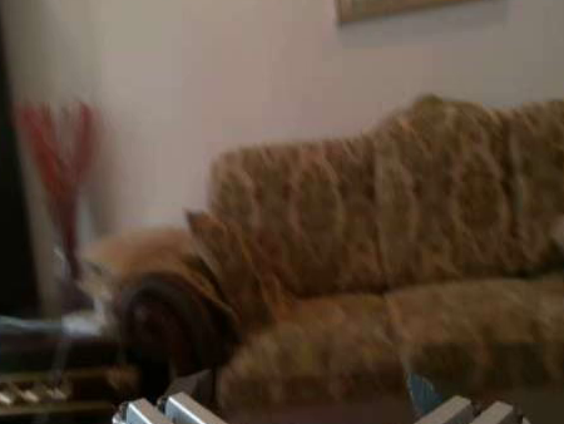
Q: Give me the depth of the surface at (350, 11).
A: 1.99 meters.
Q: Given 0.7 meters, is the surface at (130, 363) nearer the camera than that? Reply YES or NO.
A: NO.
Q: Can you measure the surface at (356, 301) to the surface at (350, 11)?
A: 1.08 meters.
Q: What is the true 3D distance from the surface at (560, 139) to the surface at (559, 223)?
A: 0.26 meters.
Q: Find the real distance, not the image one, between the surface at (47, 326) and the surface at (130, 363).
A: 0.47 meters.
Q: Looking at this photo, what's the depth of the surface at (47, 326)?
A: 1.51 meters.
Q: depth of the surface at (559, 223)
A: 1.50 meters.
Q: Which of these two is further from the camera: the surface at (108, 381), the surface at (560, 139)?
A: The surface at (560, 139).
